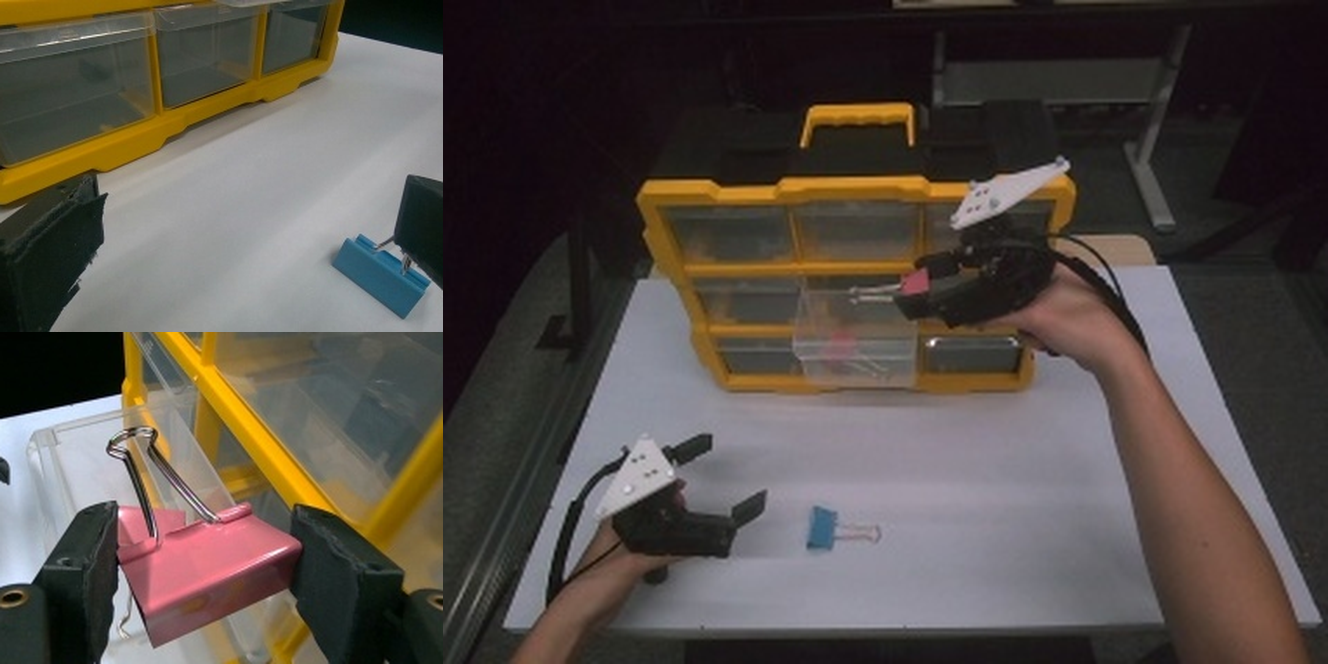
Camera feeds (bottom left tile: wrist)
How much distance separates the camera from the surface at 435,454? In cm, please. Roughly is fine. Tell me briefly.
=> The distance from the camera to the surface at 435,454 is 10 cm.
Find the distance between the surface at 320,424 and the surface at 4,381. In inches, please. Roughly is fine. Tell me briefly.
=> Taking depth into account, the surface at 320,424 and the surface at 4,381 are 23 in apart.
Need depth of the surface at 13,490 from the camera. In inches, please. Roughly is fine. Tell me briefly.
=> The surface at 13,490 sits 16 in from the camera.
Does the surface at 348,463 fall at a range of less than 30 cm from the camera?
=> Yes.
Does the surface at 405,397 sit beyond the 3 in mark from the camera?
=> Yes.
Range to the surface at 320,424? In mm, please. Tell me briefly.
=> Relative to the camera, the surface at 320,424 sits at a depth of 141 mm.
